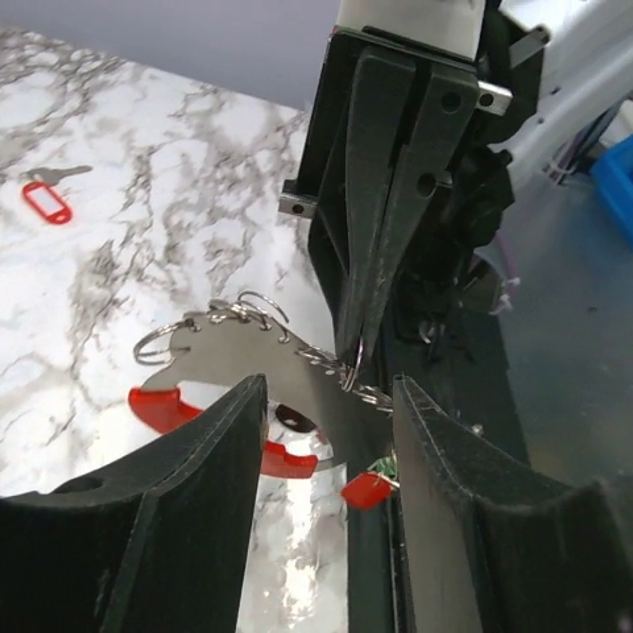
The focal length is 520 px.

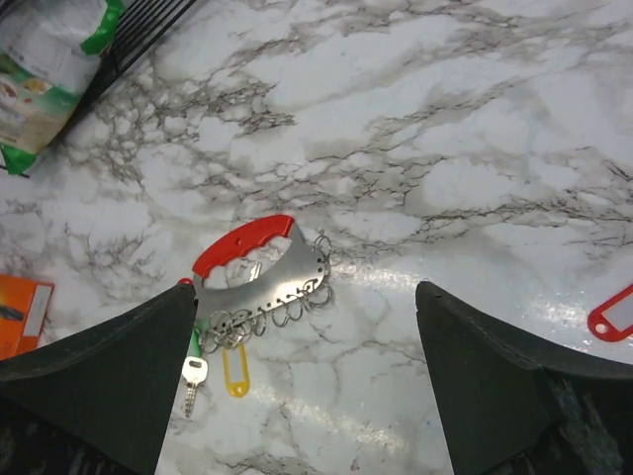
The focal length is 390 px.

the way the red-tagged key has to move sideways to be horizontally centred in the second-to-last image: right.
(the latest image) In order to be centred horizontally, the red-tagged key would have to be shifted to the left.
